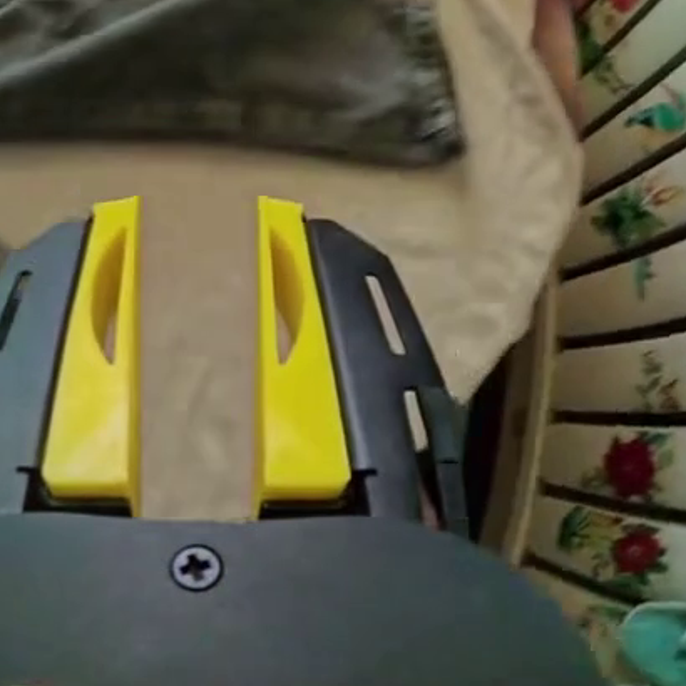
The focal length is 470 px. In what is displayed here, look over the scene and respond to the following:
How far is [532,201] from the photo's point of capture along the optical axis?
39.9 cm

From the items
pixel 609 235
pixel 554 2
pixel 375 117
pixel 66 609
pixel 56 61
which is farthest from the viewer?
pixel 609 235

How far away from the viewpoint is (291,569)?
2.12 inches

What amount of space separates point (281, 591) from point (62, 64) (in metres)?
0.343

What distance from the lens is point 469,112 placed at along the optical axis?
0.387 meters

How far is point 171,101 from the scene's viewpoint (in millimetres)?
286

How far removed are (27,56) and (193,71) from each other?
0.476 feet

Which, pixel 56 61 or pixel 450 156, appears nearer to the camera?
pixel 56 61

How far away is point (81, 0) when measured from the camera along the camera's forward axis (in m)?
0.272

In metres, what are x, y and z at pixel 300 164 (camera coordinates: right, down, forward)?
(-0.028, -0.132, 0.335)

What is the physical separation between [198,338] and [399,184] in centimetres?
19.4

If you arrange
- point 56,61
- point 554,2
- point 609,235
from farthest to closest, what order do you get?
point 609,235 > point 554,2 > point 56,61

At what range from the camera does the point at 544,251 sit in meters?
0.399

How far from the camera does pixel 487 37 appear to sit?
15.65 inches

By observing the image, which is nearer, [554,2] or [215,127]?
[215,127]

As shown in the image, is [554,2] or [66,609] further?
[554,2]

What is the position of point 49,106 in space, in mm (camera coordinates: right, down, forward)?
(-202, -162, 252)

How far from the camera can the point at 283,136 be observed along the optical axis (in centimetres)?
31.9

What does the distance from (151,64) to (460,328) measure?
11.93 inches

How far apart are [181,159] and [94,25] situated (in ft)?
0.479

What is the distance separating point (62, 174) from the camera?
279 millimetres

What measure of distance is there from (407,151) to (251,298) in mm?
169

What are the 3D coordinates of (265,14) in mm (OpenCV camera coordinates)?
(-46, -248, 296)
